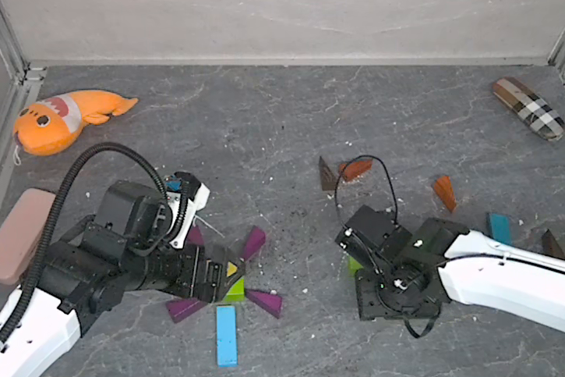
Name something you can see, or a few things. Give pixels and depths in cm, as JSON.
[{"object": "orange fish plush toy", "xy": [44, 128], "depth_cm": 101.7}, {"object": "orange brown wedge block", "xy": [443, 185], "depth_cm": 101.3}, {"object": "reddish brown wedge block", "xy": [354, 168], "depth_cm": 105.6}, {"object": "plaid brown case", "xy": [536, 112], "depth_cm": 110.6}]
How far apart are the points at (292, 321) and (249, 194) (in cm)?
23.2
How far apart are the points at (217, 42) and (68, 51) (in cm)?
32.8
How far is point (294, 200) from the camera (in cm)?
101.7
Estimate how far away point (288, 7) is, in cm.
115.6
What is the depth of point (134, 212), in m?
0.604
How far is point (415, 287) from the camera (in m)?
0.612
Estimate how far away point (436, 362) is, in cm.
84.3
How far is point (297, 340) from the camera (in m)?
0.860
